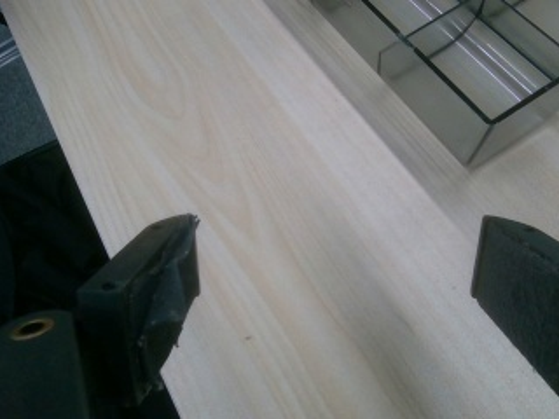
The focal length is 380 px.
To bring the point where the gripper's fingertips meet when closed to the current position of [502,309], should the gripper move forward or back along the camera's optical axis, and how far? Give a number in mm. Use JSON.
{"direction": "back", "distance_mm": 28}

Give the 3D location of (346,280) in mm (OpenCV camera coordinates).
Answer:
(28, 30, 158)

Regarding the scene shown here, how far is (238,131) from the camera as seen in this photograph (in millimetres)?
193

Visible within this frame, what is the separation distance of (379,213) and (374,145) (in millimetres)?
34

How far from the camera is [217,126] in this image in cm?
19.6

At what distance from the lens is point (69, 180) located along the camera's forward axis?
32.6cm

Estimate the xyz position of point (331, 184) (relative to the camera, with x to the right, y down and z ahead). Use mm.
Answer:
(24, -12, 174)

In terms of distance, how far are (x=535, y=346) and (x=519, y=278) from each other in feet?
0.045

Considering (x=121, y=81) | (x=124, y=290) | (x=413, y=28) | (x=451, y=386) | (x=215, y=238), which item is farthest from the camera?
(x=121, y=81)

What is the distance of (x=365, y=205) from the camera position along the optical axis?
0.168 metres

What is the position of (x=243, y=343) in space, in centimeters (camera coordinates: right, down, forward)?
(-1.4, 5.5, 15.7)

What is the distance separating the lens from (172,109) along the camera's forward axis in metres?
0.205

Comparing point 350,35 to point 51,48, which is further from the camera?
point 51,48

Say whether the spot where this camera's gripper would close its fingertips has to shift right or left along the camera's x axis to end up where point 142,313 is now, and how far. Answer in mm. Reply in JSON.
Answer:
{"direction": "left", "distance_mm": 39}

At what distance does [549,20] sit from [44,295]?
1.164 ft

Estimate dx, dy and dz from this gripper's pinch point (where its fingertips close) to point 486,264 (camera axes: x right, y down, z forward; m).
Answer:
(0.035, 0.007, -0.022)

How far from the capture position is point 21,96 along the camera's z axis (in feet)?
3.452

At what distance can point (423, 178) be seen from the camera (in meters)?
0.167

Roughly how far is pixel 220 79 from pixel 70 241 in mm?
186

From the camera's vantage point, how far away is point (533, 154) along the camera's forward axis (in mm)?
162

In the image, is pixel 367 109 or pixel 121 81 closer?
pixel 367 109

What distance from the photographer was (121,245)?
18.2cm

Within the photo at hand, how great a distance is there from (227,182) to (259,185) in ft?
0.052

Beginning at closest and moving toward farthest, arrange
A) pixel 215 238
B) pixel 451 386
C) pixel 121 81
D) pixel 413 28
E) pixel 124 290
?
pixel 124 290 < pixel 451 386 < pixel 215 238 < pixel 413 28 < pixel 121 81

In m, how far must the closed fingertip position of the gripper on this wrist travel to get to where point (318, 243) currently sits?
0.054

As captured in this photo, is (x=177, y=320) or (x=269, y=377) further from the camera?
(x=269, y=377)

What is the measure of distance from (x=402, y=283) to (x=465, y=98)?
75 mm
